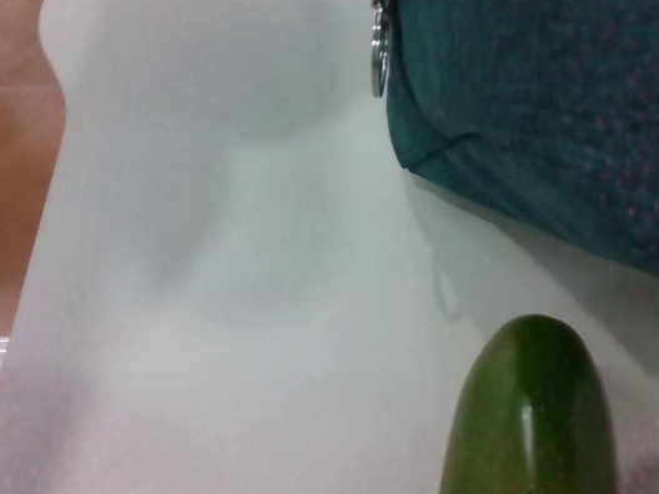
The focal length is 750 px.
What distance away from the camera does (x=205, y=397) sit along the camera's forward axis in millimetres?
250

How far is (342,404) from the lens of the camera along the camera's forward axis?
24.3 centimetres

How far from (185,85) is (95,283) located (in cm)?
8.9

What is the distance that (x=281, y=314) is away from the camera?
0.26 m

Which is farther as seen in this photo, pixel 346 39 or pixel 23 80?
pixel 23 80

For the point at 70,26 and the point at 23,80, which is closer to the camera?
the point at 70,26

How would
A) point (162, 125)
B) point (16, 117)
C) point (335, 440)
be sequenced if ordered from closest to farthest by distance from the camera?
point (335, 440)
point (162, 125)
point (16, 117)

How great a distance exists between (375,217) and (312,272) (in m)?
0.03

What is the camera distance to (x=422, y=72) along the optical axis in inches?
7.29

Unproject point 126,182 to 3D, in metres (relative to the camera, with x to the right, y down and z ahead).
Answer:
(-0.077, -0.025, 0.290)

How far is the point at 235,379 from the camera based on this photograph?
0.25m

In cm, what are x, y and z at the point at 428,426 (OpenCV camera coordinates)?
(3.1, 5.6, 23.7)

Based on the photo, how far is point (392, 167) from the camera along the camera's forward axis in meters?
0.28

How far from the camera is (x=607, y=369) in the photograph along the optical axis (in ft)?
0.78

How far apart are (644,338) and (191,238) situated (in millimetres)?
157

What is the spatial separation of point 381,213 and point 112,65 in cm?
13.4

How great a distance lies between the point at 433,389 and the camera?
0.792 feet

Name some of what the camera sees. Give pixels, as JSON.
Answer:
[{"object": "zipper ring", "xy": [380, 51]}]
